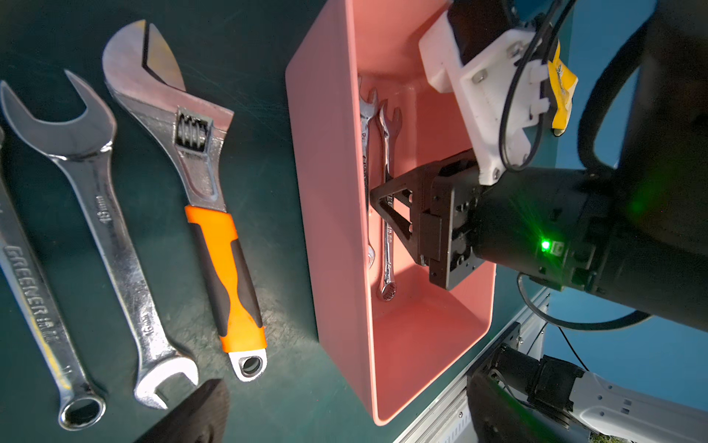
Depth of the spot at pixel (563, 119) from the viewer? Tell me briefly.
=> Estimated at 16.3 inches.
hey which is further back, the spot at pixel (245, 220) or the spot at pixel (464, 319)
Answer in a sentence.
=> The spot at pixel (464, 319) is farther.
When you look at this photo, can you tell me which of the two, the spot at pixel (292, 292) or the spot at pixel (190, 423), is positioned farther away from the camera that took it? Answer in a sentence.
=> The spot at pixel (292, 292) sits farther back.
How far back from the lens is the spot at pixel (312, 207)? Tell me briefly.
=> Approximately 6.8 inches.
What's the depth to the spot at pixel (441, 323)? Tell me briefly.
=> Depth: 10.0 inches.
